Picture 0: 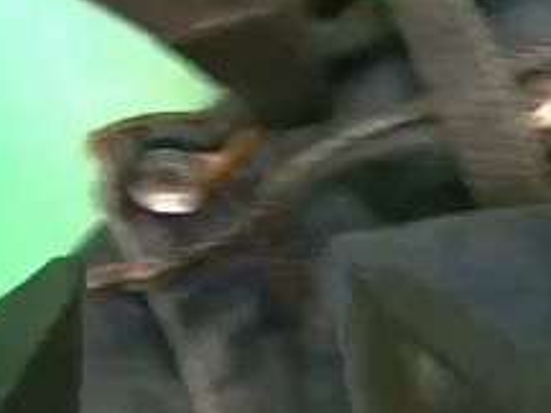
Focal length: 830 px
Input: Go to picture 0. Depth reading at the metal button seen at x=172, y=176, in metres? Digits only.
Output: 0.164
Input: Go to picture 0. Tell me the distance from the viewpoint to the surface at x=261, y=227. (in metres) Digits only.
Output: 0.167
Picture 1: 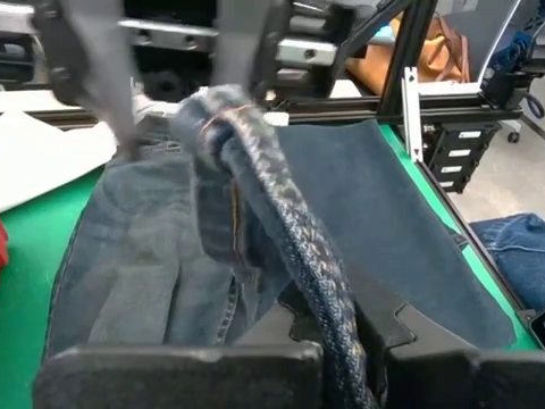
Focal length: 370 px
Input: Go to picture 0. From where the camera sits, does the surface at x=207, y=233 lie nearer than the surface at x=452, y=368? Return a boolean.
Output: False
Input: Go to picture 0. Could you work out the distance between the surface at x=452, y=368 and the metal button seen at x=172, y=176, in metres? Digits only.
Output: 0.093
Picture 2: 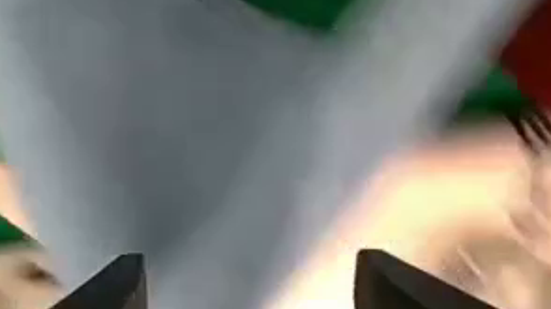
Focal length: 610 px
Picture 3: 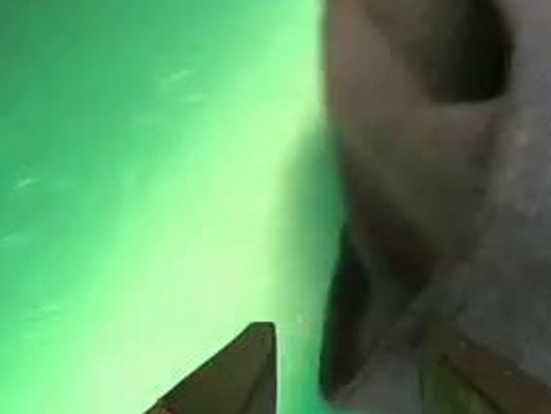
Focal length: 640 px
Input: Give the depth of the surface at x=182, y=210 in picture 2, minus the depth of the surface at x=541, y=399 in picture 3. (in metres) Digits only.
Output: 0.157
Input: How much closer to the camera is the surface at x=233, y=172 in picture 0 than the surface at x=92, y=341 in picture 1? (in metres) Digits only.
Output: 0.179
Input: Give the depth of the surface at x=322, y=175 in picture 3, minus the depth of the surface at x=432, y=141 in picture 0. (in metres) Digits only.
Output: 0.047
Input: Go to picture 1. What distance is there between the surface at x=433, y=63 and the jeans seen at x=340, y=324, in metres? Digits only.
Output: 1.315
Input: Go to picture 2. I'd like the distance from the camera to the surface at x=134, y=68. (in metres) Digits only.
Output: 0.222
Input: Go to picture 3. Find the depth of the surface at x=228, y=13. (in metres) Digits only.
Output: 0.226
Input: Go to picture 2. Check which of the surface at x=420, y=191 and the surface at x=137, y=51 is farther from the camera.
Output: surface at x=420, y=191
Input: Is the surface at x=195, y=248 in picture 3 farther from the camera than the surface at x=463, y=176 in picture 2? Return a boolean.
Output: False
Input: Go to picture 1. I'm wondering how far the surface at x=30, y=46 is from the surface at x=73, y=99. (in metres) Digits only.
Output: 0.044
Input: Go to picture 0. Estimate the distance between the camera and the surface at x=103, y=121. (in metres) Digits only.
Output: 0.220
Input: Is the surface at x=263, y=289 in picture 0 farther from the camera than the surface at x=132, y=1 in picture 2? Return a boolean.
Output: False
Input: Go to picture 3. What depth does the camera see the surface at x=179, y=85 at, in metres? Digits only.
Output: 0.215
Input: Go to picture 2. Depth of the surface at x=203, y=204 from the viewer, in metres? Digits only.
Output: 0.233
